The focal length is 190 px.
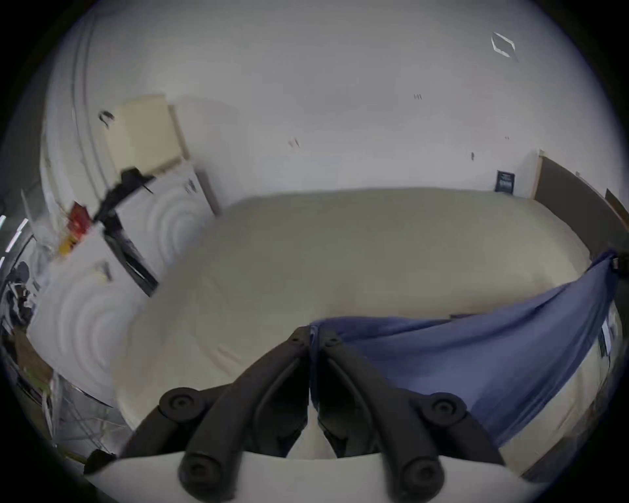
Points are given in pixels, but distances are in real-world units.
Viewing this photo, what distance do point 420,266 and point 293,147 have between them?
2.732 feet

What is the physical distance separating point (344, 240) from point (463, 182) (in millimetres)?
872

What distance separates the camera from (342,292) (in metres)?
0.432

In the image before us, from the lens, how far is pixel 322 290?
1.466 ft

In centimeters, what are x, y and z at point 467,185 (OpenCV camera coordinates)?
(89.4, -39.2, 79.7)

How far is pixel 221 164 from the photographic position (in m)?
0.979

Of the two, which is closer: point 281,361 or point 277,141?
point 281,361

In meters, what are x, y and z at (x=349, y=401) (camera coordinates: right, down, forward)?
(0.015, 0.063, 0.061)

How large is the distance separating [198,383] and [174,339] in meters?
0.168

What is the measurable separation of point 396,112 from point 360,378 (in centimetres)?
101.1

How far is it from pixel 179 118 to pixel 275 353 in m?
1.417

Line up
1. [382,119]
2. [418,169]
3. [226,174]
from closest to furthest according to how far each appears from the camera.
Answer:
[382,119]
[418,169]
[226,174]

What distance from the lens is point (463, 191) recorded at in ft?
2.468

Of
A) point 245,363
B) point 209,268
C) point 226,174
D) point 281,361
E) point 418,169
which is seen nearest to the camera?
point 281,361

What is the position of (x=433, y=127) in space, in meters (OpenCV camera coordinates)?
(0.590, -0.626, 0.663)

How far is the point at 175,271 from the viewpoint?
0.630m

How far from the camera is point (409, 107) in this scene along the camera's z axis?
2.076ft

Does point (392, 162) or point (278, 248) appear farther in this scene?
point (392, 162)

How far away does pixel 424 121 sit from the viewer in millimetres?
656

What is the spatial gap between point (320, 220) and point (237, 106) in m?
0.793

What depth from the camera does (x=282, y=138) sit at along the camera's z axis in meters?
0.849

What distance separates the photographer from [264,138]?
855 mm

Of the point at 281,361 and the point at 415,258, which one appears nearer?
the point at 281,361
